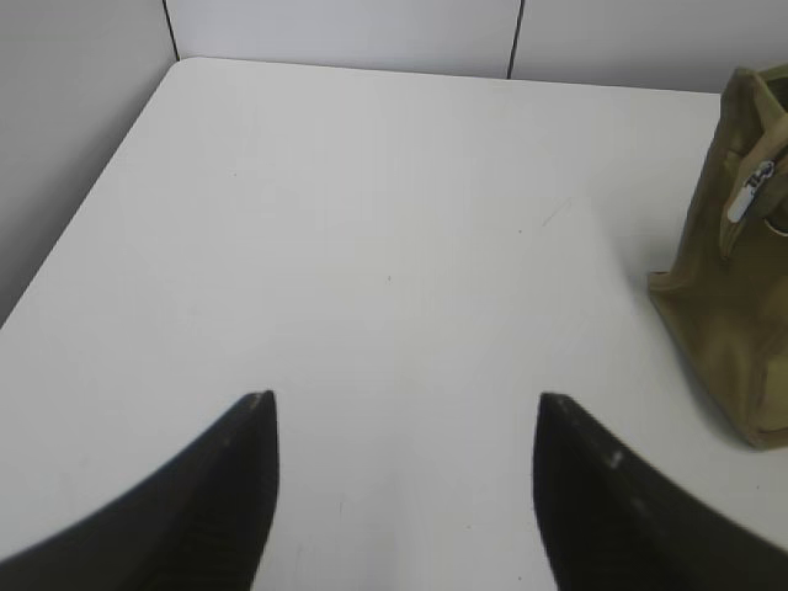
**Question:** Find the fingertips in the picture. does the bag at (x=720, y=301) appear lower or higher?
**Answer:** Higher.

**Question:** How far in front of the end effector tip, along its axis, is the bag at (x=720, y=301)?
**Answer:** 0.281 m.

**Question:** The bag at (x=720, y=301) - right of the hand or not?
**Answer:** Yes.

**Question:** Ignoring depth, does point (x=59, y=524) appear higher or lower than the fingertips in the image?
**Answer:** Lower.

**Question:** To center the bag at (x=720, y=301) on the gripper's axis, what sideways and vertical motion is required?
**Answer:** 0.216 m to the right / 0.088 m down.

